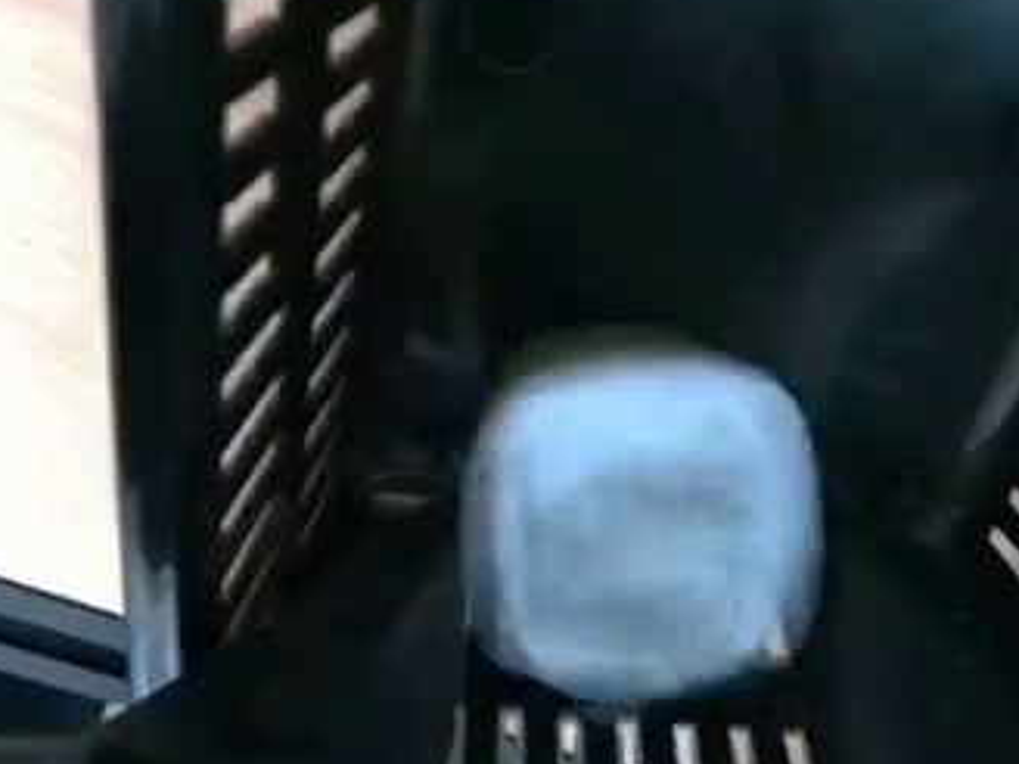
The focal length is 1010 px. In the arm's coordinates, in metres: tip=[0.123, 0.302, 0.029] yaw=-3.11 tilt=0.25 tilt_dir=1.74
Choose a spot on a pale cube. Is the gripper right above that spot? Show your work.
Pale cube: pixel (644, 535)
Where the gripper would land: (630, 539)
Gap right in the image ~ 0.000 m
Gap up in the image ~ 0.009 m
Image right, in the arm's axes = (cos(yaw), sin(yaw)) = (cos(-3.11), sin(-3.11)) = (-1.000, -0.032)
Image up, in the arm's axes = (-sin(yaw), cos(yaw)) = (0.032, -1.000)
Move = gap right * image right + gap up * image up = 0.000 * (-1.000, -0.032) + 0.009 * (0.032, -1.000) = (0.000, -0.009) m
Target = tip + move = (0.123, 0.302) + (0.000, -0.009) = (0.123, 0.293) m
Length of the move = sqrt(0.000**2 + (-0.009)**2) = 0.009 m
Lined up (within 0.02 m)? 0.009 < 0.02, so yes
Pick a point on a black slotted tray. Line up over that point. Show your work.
Black slotted tray: pixel (281, 271)
Where the gripper would land: (630, 539)
Gap right in the image ~ -0.034 m
Gap up in the image ~ 0.032 m
Image right, in the arm's axes = (cos(yaw), sin(yaw)) = (cos(-3.11), sin(-3.11)) = (-1.000, -0.032)
Image up, in the arm's axes = (-sin(yaw), cos(yaw)) = (0.032, -1.000)
Move = gap right * image right + gap up * image up = -0.034 * (-1.000, -0.032) + 0.032 * (0.032, -1.000) = (0.035, -0.031) m
Target = tip + move = (0.123, 0.302) + (0.035, -0.031) = (0.158, 0.271) m
Length of the move = sqrt(0.035**2 + (-0.031)**2) = 0.047 m
Lined up already (within 0.02 m)? 0.047 >= 0.02, so no
